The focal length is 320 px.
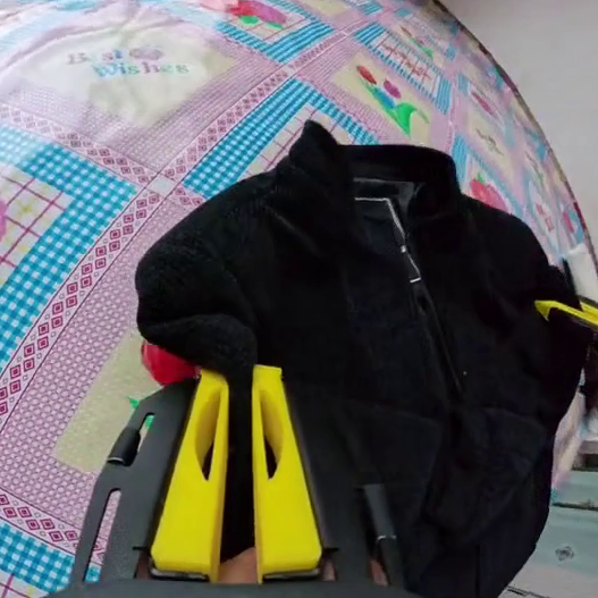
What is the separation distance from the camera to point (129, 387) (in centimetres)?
17.1

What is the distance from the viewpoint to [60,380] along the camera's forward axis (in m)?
0.152

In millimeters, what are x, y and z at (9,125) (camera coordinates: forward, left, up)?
(172, 216, 158)

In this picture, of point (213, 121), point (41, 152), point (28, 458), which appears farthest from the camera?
point (213, 121)

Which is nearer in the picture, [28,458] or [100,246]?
[28,458]

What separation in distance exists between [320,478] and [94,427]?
0.154 meters

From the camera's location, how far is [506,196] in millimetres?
523

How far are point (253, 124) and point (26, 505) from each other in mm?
341

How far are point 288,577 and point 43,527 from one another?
182 millimetres

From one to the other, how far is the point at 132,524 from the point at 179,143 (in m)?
0.258

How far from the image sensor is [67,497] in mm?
131

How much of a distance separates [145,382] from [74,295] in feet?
0.240

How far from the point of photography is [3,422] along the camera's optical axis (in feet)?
0.412

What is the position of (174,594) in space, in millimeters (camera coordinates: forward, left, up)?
(36, 20, -50)

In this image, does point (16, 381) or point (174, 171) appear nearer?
point (16, 381)

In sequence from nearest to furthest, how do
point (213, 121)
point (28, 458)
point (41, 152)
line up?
point (28, 458) < point (41, 152) < point (213, 121)

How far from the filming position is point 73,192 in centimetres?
18.5

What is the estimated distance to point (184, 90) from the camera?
24.8 cm

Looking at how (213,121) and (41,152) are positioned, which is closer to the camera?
(41,152)

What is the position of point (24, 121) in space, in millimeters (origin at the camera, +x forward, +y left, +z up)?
(179, 206, 160)

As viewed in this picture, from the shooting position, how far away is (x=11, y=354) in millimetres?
140

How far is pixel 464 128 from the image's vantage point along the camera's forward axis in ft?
1.679

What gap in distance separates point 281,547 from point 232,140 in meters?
0.281
